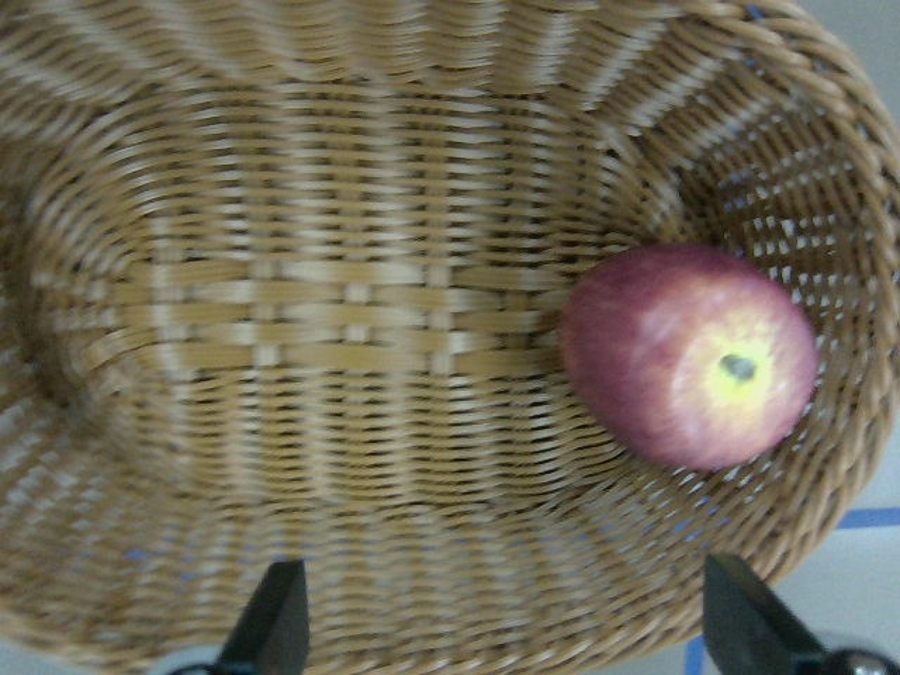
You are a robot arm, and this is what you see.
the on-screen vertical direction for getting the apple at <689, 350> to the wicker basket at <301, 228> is up
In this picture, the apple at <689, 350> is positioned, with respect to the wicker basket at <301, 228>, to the right.
